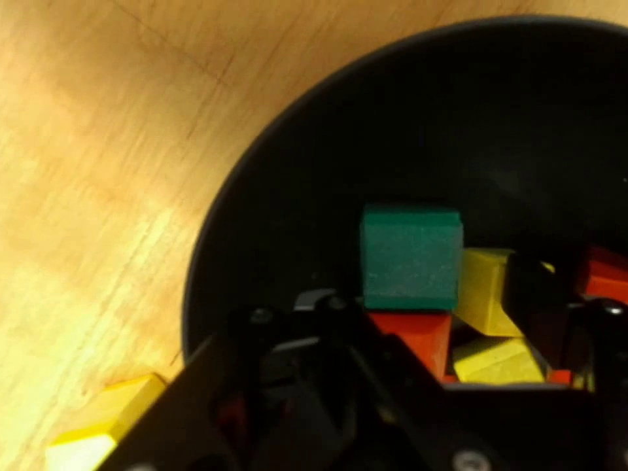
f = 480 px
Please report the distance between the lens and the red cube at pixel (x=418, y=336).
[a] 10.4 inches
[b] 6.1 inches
b
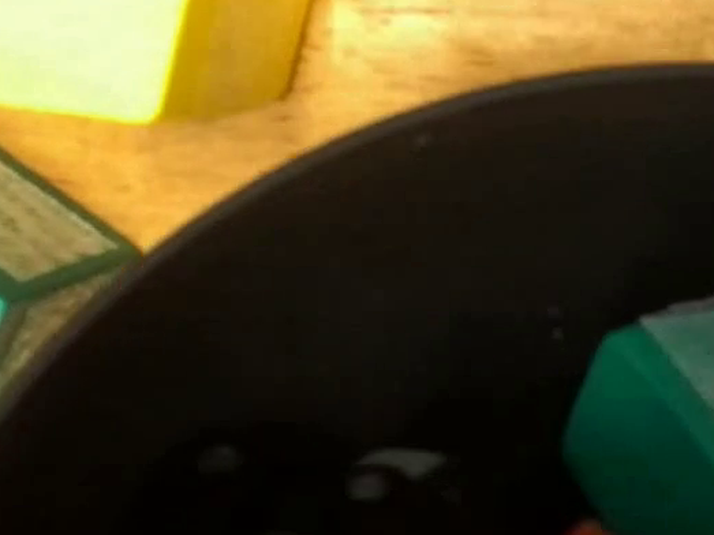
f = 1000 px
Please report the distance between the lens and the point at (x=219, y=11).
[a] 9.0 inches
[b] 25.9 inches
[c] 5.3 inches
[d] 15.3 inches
c
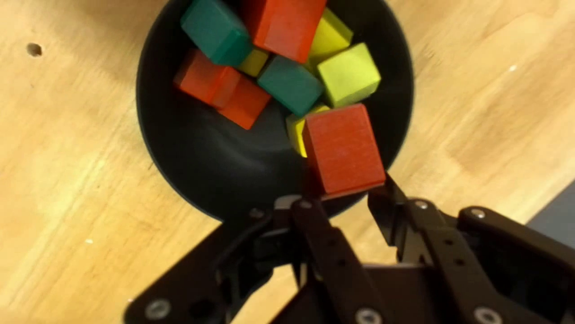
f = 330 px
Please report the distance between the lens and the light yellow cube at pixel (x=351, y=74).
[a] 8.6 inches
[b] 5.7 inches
a
